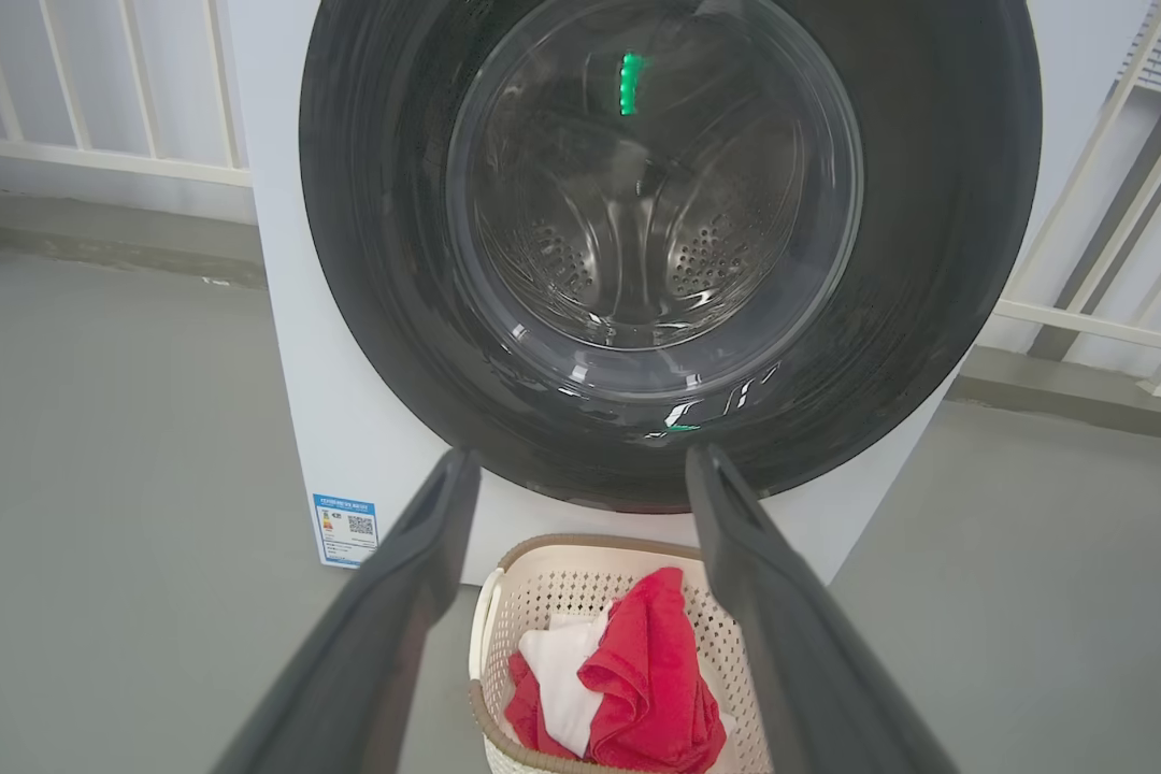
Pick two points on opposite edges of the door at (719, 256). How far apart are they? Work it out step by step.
Real span ≈ 51.4 cm
Endpoints: (318, 256), (1015, 256)
Apparent span = 1015 − 318 = 697 px
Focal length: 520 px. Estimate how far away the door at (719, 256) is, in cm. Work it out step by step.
Depth = focal length × real span / apparent span = 520 × 51.4 / 697 = 38.3 cm
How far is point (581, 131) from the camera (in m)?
0.409
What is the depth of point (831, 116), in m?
0.356
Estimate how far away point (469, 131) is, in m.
0.401
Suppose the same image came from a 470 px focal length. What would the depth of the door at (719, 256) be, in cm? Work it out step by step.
Depth = focal length × real span / apparent span = 470 × 51.4 / 697 = 34.7 cm
